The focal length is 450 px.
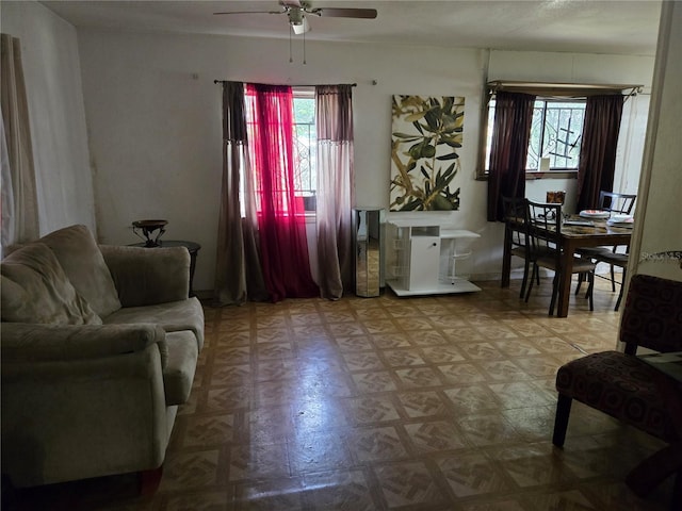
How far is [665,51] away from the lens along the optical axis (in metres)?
2.26

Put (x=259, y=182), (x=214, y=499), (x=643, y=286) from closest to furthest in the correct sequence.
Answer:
1. (x=214, y=499)
2. (x=643, y=286)
3. (x=259, y=182)

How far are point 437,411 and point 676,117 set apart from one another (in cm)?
192

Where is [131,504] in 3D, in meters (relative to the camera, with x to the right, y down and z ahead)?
(-0.81, 0.97, 1.73)

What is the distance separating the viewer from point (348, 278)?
4.49m

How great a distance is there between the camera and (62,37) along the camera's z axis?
3.43 meters

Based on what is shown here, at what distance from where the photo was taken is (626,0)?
9.84ft

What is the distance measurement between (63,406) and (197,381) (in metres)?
1.09

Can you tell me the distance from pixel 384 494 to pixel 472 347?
5.33 ft

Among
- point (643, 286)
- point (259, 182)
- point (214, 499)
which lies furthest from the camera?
point (259, 182)

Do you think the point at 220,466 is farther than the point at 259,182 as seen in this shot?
No

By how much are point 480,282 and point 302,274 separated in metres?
1.97

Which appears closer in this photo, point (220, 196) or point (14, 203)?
point (14, 203)

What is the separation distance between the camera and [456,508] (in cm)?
172

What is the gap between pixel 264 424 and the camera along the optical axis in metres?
2.27

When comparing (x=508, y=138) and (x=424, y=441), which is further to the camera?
(x=508, y=138)

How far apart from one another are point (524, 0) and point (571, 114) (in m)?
2.17

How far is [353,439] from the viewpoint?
2143mm

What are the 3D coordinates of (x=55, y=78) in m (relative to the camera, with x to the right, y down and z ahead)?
(-2.09, -1.30, 3.27)

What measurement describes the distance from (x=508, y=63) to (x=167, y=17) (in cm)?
319

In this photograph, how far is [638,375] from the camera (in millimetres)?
1892

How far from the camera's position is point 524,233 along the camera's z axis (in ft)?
13.7

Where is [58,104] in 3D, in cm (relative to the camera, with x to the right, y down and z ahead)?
(-209, -111, 328)
